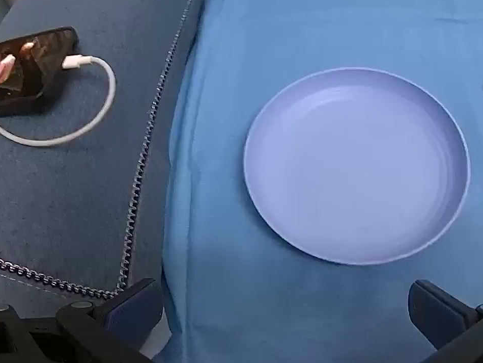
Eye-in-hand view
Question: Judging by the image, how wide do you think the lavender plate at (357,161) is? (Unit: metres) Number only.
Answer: 0.200

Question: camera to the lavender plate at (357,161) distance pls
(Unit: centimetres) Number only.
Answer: 34.2

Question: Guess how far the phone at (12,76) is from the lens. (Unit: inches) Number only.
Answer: 8.7

